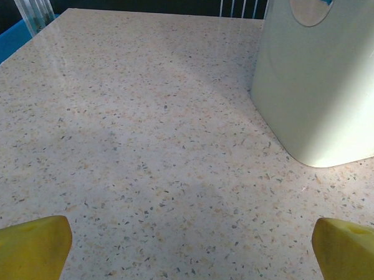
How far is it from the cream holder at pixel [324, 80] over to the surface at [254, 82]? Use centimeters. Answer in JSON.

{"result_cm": 9.8}

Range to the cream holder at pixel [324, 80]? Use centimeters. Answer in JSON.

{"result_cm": 15.5}

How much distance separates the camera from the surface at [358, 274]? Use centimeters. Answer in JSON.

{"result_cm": 7.0}

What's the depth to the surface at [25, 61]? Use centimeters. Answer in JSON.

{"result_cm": 31.3}

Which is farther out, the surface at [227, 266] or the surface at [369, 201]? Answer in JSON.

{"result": "surface at [369, 201]"}

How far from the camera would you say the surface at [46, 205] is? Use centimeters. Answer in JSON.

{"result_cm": 17.7}

